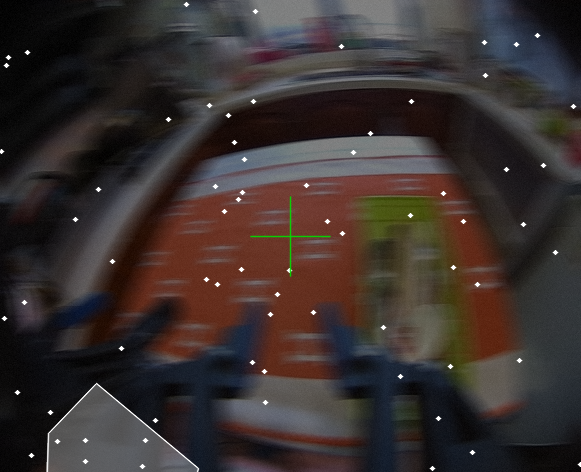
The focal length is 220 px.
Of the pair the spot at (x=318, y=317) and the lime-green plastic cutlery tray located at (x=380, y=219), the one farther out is the lime-green plastic cutlery tray located at (x=380, y=219).
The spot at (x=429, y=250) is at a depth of 26.2 centimeters.
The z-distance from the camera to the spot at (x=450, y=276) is 22.2 centimeters.
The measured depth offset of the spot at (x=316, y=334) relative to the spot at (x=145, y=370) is 19.8 centimeters.
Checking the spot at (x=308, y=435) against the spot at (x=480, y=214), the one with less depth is the spot at (x=308, y=435).
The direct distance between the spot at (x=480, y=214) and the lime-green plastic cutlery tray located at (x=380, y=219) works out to 70.3 centimeters.
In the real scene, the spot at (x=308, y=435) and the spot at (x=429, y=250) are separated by 27.7 centimeters, point to point.
